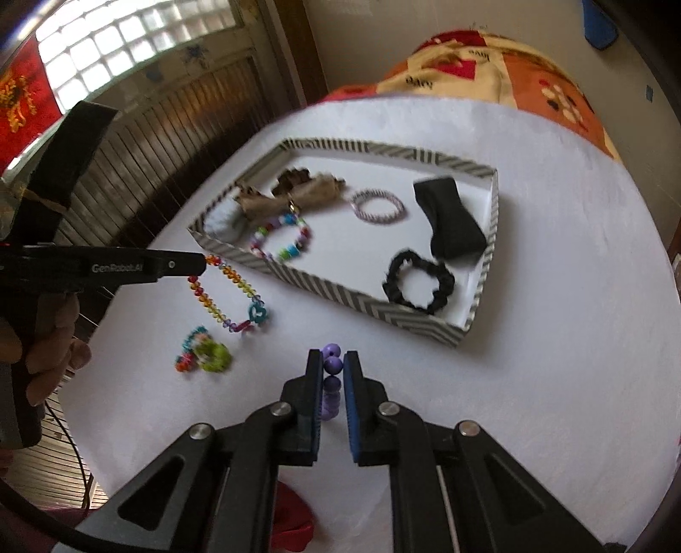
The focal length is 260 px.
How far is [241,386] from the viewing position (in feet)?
0.677

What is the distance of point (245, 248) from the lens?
297 mm

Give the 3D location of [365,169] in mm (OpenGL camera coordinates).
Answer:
(52, 170, -337)

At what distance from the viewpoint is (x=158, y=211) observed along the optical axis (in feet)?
1.465

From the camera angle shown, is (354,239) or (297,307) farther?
(354,239)

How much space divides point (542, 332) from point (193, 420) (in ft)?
1.067

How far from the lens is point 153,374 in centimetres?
23.0

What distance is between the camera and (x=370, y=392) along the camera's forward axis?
8.9cm

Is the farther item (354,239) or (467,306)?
(354,239)

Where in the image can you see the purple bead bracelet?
(333, 370)

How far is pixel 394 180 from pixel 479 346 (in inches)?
9.06

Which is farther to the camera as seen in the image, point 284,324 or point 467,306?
point 284,324

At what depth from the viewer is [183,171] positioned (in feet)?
1.532

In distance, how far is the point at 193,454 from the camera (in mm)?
52

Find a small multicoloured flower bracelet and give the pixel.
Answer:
(204,351)

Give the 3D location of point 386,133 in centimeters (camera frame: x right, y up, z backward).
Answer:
(8.9, 24.4, -34.7)

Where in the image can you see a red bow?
(294, 523)

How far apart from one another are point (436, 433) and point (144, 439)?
11.01 inches

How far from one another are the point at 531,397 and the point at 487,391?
0.043 metres

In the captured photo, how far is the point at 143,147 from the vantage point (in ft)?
1.175
